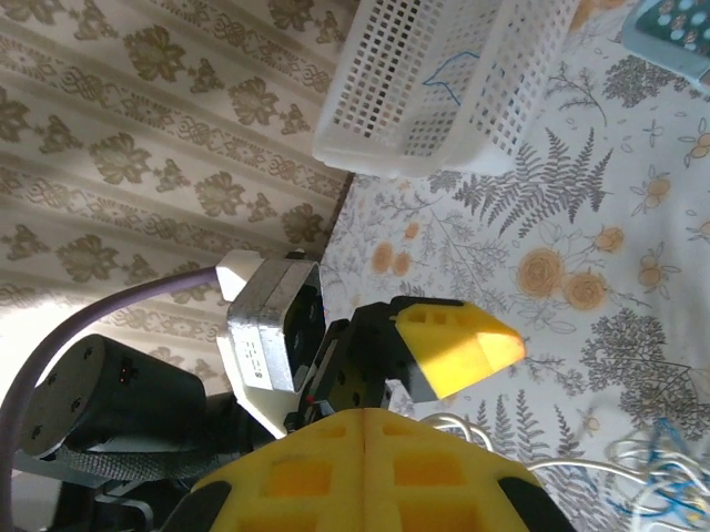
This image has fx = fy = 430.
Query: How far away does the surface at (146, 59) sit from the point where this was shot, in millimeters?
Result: The depth is 540 mm.
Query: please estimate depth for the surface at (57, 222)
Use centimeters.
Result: Looks like 54.7 cm.
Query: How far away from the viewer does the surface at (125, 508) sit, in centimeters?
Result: About 23.3 cm.
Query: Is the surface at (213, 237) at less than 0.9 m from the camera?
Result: yes
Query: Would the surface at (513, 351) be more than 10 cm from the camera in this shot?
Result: yes
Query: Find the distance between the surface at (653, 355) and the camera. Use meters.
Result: Roughly 0.262 m.
